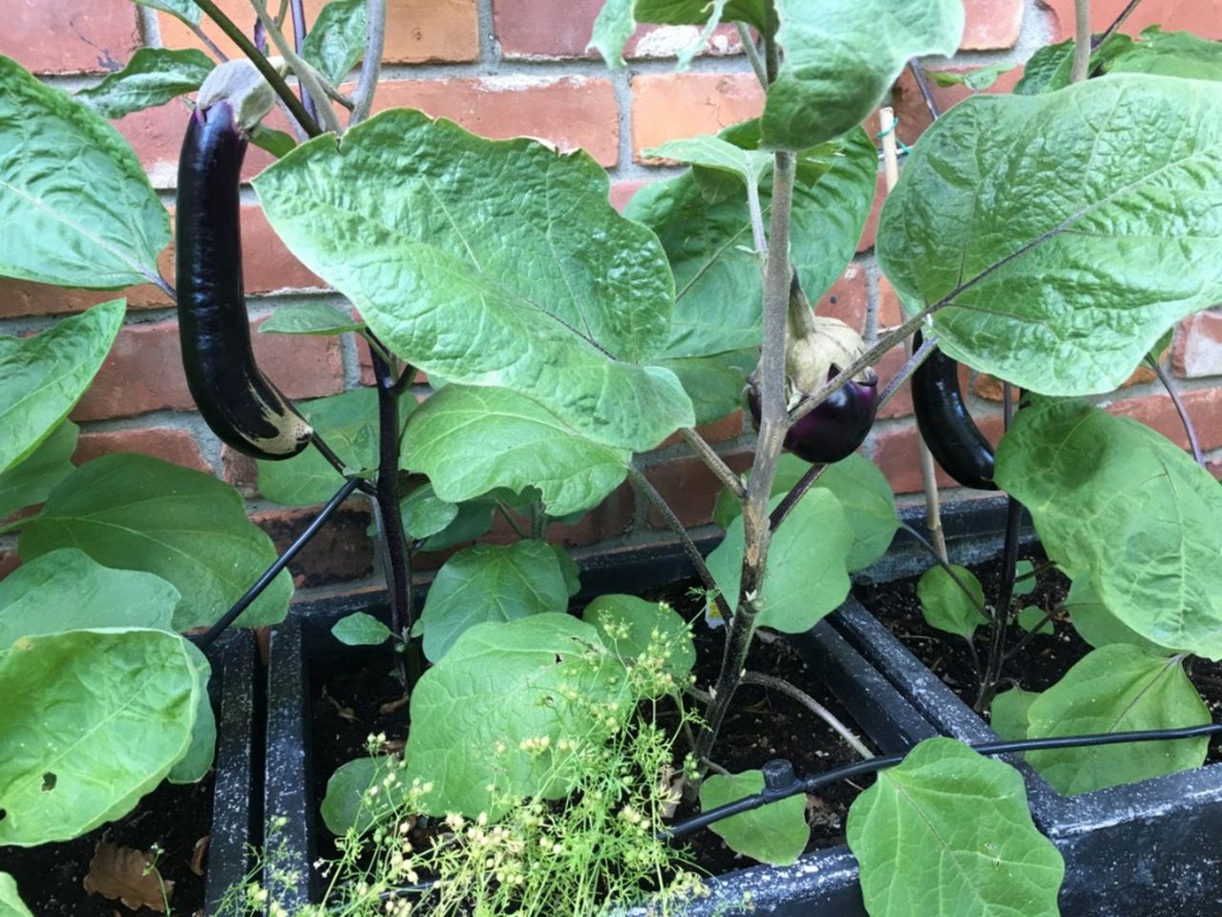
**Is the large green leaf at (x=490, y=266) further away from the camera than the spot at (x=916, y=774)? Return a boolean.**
False

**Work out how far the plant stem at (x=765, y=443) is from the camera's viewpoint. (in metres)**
0.662 metres.

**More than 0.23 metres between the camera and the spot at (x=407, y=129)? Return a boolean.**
True

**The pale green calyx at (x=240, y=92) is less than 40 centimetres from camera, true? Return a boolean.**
False

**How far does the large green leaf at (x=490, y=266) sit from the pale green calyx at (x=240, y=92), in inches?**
7.8 inches.

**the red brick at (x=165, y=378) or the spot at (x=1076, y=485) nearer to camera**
The spot at (x=1076, y=485).

